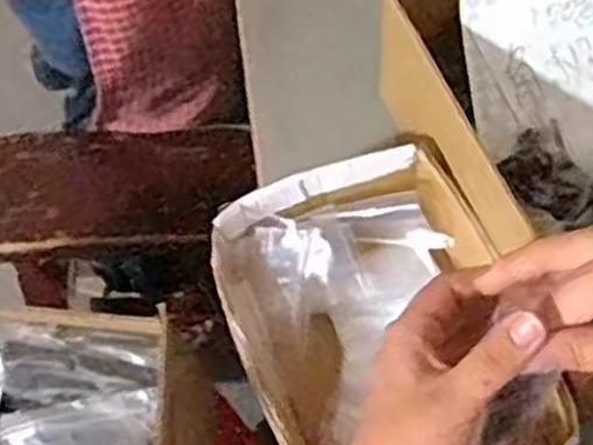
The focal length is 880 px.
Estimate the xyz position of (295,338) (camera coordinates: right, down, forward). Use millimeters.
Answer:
(1, 82, 612)

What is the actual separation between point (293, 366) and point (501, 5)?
0.961ft

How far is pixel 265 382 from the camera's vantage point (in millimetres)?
561

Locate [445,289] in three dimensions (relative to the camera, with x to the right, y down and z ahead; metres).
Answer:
(0.076, 0.034, 0.437)

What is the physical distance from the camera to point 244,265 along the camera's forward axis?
1.998ft

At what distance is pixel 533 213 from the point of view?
1.967 feet

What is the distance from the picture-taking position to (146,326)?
822mm

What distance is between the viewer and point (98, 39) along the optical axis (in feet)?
2.633

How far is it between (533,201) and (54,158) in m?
0.702

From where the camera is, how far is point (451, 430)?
15.09 inches

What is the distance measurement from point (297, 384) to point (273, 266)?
0.083 metres

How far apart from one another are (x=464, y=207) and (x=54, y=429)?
394 mm

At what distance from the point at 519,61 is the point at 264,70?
0.774ft

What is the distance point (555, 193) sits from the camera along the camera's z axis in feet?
1.999

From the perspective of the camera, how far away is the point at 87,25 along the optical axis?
79.7 centimetres

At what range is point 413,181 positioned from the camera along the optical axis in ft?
2.111

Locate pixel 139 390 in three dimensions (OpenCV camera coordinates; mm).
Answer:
(-132, 145, 758)
